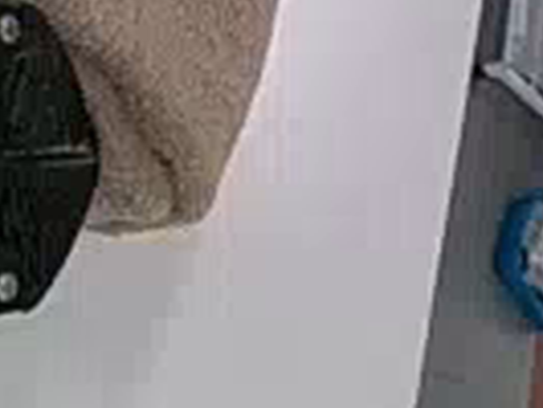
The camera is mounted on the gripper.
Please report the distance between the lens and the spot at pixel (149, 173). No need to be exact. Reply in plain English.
Depth: 0.2 m.

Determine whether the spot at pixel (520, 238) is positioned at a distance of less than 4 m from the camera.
yes

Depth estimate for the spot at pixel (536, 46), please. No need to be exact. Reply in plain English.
The camera is 2.0 m from the spot at pixel (536, 46).

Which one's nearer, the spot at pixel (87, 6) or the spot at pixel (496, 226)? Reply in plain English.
The spot at pixel (87, 6).

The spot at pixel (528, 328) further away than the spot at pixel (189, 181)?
yes

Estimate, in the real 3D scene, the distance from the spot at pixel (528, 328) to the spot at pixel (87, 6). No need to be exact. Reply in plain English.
Approximately 2.0 m.

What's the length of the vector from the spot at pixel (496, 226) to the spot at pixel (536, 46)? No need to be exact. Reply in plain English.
Approximately 0.4 m.

